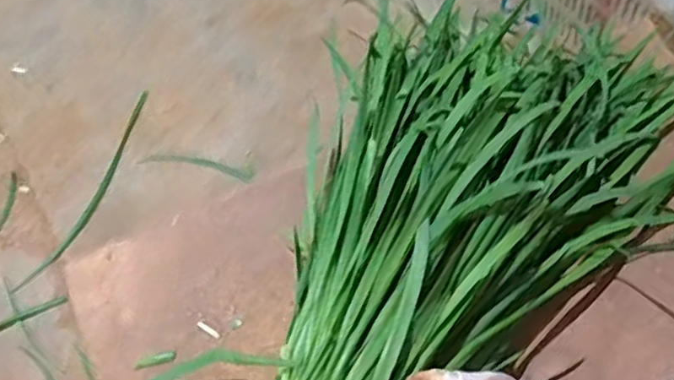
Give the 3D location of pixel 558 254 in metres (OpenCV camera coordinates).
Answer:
(0.165, 0.049, 0.492)

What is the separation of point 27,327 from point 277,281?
45.9 cm

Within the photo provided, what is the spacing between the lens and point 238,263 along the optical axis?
0.557 meters

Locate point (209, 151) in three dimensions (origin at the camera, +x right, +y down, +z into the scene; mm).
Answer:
(-178, -50, 964)

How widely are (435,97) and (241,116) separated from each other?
1.538ft

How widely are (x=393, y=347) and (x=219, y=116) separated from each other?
63.1 cm

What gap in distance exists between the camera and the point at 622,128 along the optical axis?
56.2 centimetres

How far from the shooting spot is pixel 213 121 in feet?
3.230

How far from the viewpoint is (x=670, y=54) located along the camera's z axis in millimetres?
606

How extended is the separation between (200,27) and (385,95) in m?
0.592

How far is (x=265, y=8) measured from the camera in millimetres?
1062

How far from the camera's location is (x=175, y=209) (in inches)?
36.06

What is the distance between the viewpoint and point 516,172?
478mm

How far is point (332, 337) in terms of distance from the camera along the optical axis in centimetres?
43.4

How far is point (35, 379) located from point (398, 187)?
58.0 centimetres

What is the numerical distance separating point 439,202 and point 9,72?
0.838 meters

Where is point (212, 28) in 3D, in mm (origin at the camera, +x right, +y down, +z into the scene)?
(-188, -240, 1059)

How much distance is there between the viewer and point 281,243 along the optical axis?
557 mm
